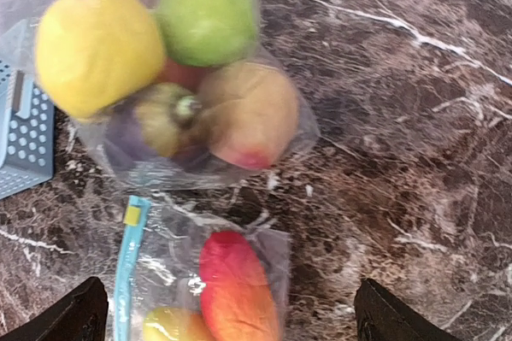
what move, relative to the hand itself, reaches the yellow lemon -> 2.4 inches to the left, 3.1 inches up and 2.6 inches forward to reach the yellow lemon.
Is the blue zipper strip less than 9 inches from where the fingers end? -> yep
